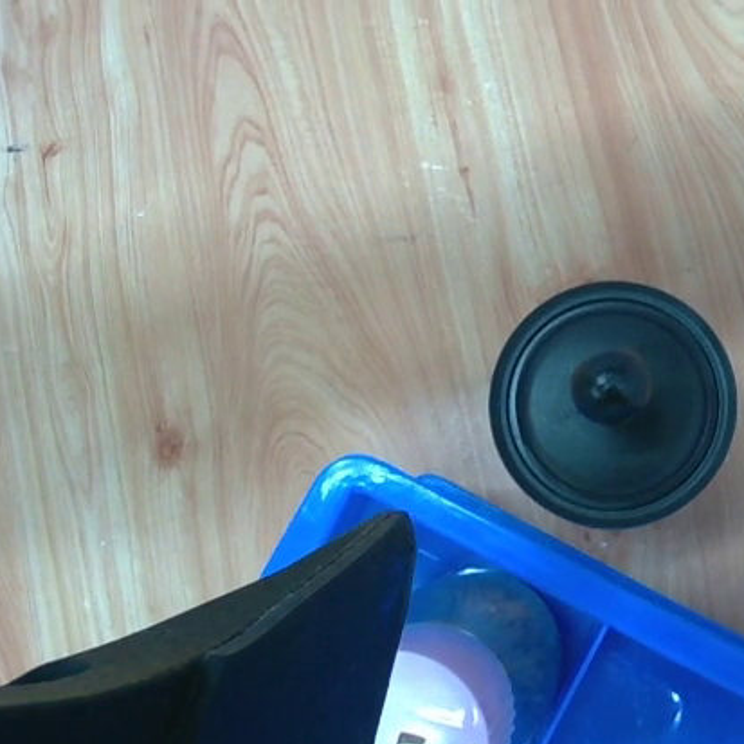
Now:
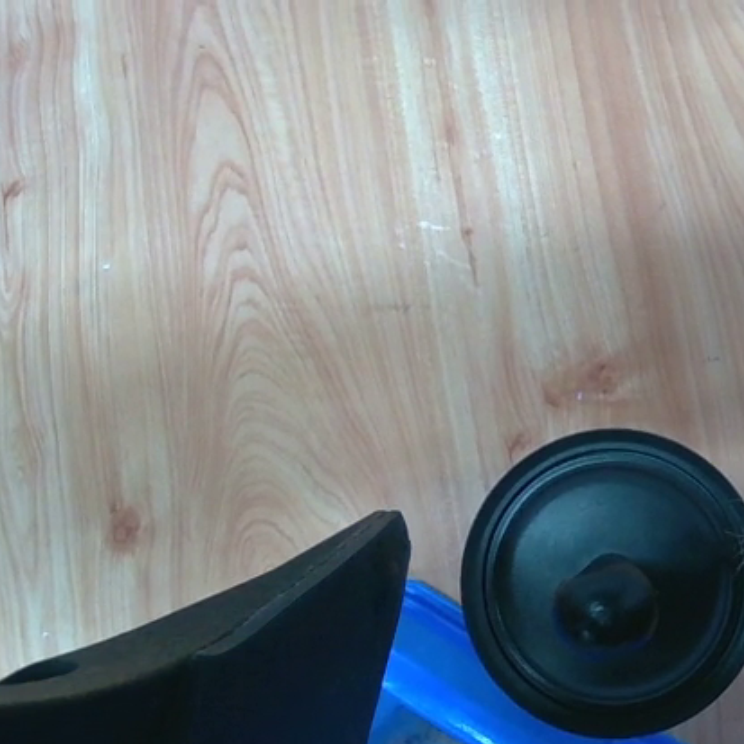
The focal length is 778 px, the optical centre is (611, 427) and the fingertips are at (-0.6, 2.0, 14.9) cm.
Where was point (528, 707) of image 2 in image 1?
[551, 508]
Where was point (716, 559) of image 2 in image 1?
[695, 380]
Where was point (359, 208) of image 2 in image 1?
[366, 153]
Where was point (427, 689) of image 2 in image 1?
[460, 523]
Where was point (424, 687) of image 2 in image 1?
[457, 522]
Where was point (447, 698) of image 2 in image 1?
[477, 530]
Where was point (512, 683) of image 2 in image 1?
[539, 492]
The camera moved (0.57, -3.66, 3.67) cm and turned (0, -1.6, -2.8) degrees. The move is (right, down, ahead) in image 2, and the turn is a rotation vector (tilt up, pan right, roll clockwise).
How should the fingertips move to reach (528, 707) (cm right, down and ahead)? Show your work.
In image 1: (551, 508)
Lens distortion: small
Corrected for the turn = (551, 508) rotated by (0, 1.6, 2.8) degrees = (569, 505)
Parallax in y = 505 - 707 = -202 px
Pixels from centre = 505 - 427 = 78 px
Depth = (focal length × move down - pixels from centre × move ahead) / parallax = (778 × (-3.66) - 78 × 3.67) / (-202) = (-2847.48 - 286.26) / (-202) = -3133.74 / (-202) = 15.5 cm
Right of the camera = (x - centre x) × depth / focal length = (528 - 611) × 15.5 / 778 = -1.7 cm
Down from the camera = (y - centre y) × depth / focal length = (707 - 427) × 15.5 / 778 = 5.6 cm
Offset = (right, down, depth) - fingertips = (-1.7, 5.6, 15.5) - (-0.6, 2.0, 14.9) = (-1.1, 3.6, 0.6) cm
Between the fingers? no
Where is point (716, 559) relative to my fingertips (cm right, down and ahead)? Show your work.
In image 1: (695, 380)
Lens distortion: small
Corrected for the turn = (695, 380) rotated by (0, 1.6, 2.8) degrees = (719, 385)
Parallax in y = 385 - 559 = -174 px
Pixels from centre = 385 - 427 = -42 px
Depth = (focal length × move down - pixels from centre × move ahead) / parallax = (778 × (-3.66) - (-42) × 3.67) / (-174) = (-2847.48 - (-154.14)) / (-174) = -2693.34 / (-174) = 15.5 cm
Right of the camera = (x - centre x) × depth / focal length = (716 - 611) × 15.5 / 778 = 2.1 cm
Down from the camera = (y - centre y) × depth / focal length = (559 - 427) × 15.5 / 778 = 2.6 cm
Offset = (right, down, depth) - fingertips = (2.1, 2.6, 15.5) - (-0.6, 2.0, 14.9) = (2.7, 0.6, 0.6) cm
Between the fingers? maybe
